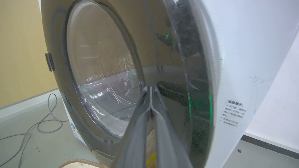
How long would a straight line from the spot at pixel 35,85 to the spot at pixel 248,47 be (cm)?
approximately 120.0 cm
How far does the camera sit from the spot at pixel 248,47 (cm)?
approximately 15.1 cm
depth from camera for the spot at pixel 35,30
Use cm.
approximately 71.8 cm
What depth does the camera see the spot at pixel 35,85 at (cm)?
approximately 82.2 cm
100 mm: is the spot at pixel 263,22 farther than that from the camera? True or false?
true
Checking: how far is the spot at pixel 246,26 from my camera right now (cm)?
approximately 14.4 cm
